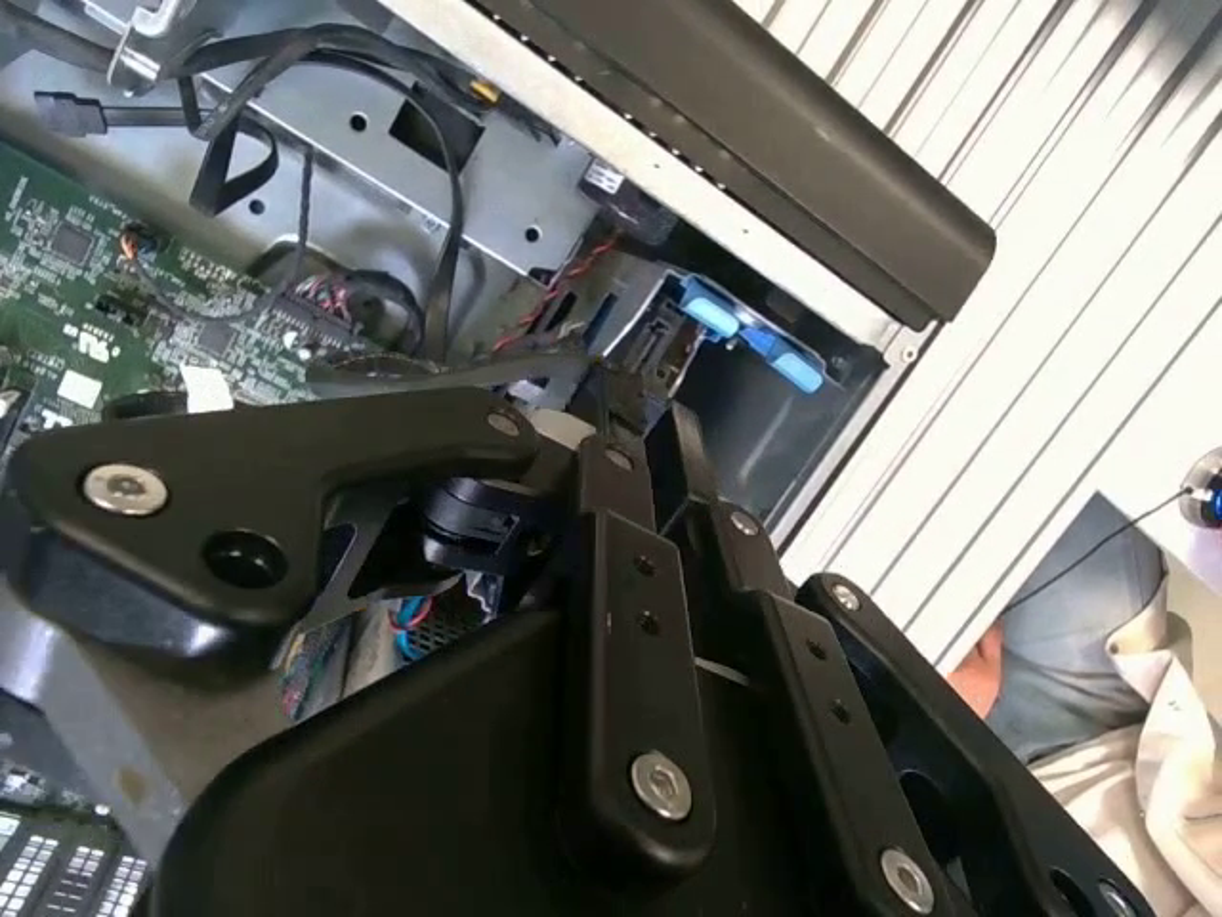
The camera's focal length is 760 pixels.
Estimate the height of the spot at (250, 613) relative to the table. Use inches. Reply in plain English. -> Relative to the table, the height of the spot at (250, 613) is 11.3 inches.
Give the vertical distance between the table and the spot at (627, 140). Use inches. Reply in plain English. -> Measured up from the table, the spot at (627, 140) is at 6.4 inches.
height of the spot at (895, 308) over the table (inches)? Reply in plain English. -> Measured up from the table, the spot at (895, 308) is at 6.5 inches.
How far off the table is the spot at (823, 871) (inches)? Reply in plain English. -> Relative to the table, the height of the spot at (823, 871) is 12.0 inches.
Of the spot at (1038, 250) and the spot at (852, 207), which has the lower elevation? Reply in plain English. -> The one that's lower is the spot at (1038, 250).
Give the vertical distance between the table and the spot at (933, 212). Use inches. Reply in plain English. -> The spot at (933, 212) is 6.5 inches above the table.
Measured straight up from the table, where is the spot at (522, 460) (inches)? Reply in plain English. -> The spot at (522, 460) is 9.6 inches above the table.
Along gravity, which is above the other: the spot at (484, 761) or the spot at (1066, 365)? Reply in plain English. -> Of the spot at (484, 761) and the spot at (1066, 365), the spot at (484, 761) is higher.
